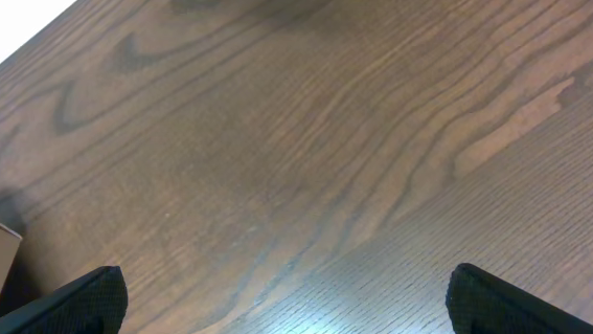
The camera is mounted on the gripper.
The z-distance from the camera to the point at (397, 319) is 29.6cm.
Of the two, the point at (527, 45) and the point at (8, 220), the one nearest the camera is the point at (527, 45).
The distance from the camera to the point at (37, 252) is 32.9cm.
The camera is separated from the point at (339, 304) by 30.1cm.
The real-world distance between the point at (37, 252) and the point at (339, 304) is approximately 30.2cm.
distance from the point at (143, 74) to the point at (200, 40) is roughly 6.4cm
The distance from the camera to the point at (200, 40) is 31.5cm.
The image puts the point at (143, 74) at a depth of 32.0cm.
